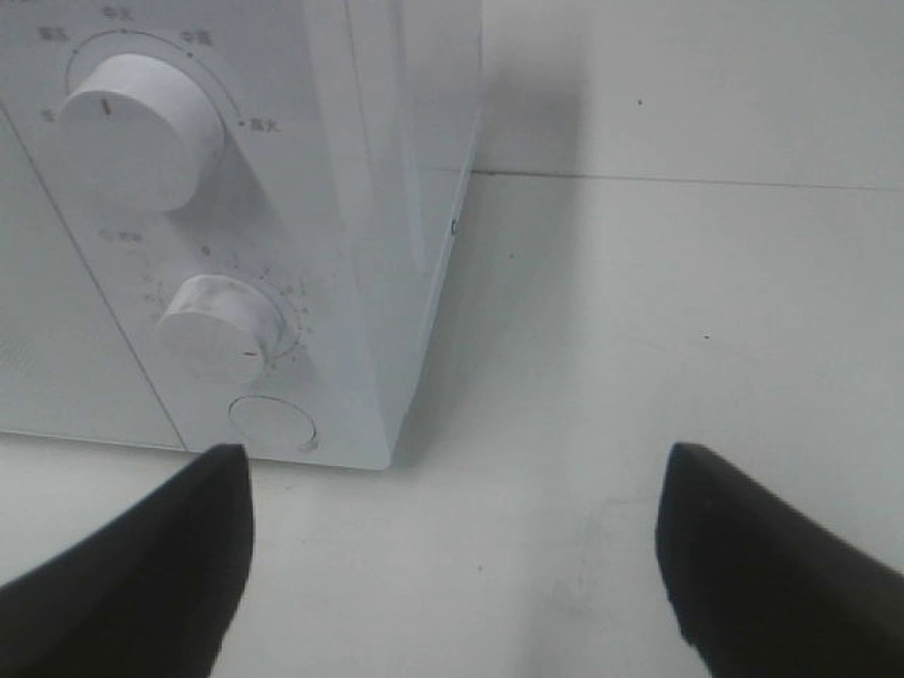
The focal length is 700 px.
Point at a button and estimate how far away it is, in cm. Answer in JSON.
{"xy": [271, 421], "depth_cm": 28.8}
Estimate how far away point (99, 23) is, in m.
0.175
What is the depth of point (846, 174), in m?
0.471
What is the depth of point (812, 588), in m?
0.078
